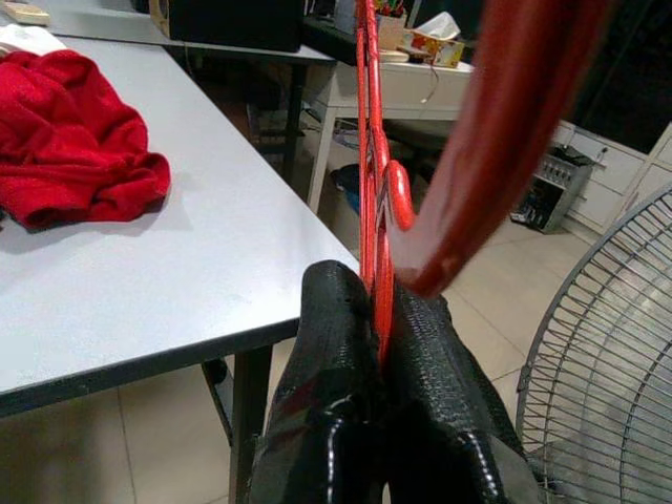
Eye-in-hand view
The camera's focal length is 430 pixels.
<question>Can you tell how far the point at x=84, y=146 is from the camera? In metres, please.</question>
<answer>That's 0.303 m.</answer>
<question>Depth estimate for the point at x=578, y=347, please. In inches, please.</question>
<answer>It's about 11.7 in away.</answer>
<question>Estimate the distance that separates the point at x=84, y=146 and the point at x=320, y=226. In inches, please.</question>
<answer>Roughly 7.3 in in a straight line.</answer>
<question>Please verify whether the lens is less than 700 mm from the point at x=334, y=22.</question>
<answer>No.</answer>
